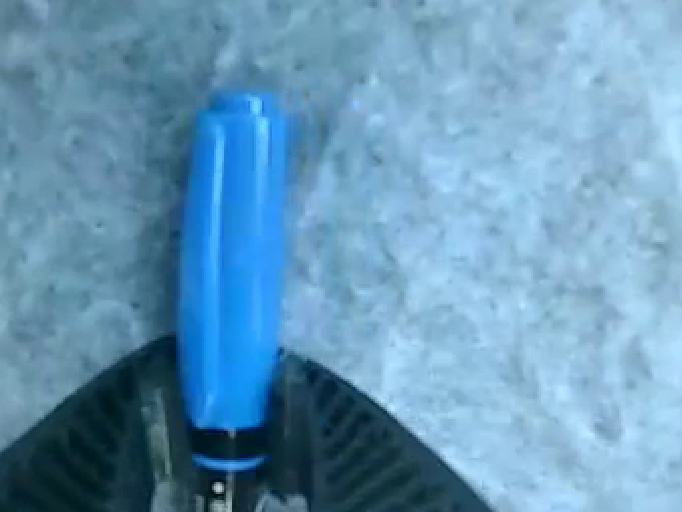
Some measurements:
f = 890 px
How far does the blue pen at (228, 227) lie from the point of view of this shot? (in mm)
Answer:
103 mm
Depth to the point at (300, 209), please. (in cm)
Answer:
11.7 cm
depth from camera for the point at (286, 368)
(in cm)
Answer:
11.3 cm
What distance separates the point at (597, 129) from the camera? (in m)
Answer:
0.118 m
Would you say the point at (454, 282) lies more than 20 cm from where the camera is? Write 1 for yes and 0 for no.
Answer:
0
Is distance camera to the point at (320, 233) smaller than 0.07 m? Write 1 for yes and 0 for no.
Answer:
0
